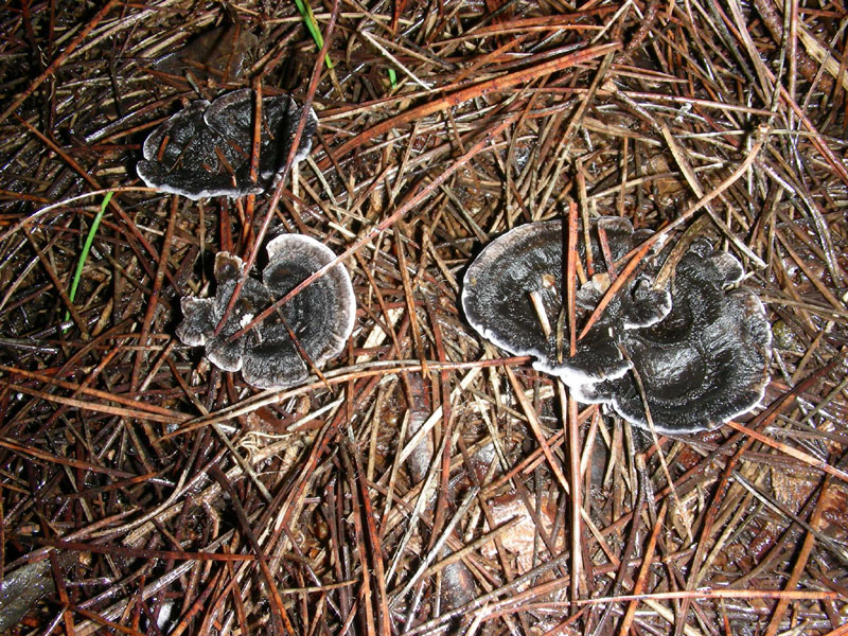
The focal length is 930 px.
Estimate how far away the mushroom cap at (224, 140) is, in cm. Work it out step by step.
Endpoints: (136, 162), (313, 136)
Real size ≈ 5.4 cm
Size in the image = sqrt((313 - 136)^2 + (162 - 136)^2) = 179 px
Depth = focal length * real size / size in the image = 930 * 5.4 / 179 = 28.1 cm
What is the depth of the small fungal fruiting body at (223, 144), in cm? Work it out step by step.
Endpoints: (136, 163), (314, 135)
Real size ≈ 5.5 cm
Size in the image = sqrt((314 - 136)^2 + (163 - 135)^2) = 180 px
Depth = focal length * real size / size in the image = 930 * 5.5 / 180 = 28.4 cm
